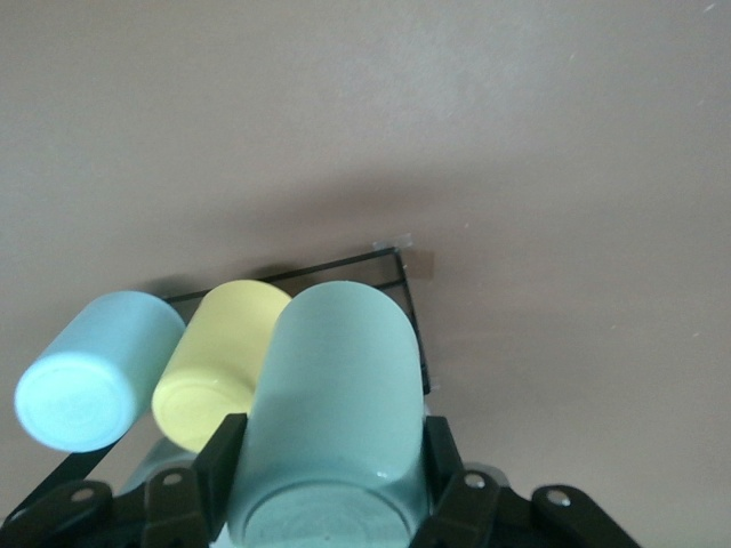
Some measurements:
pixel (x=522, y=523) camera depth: 10.3 centimeters
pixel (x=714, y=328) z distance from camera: 35.7 centimeters
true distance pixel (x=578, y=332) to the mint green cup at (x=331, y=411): 30.4 centimeters
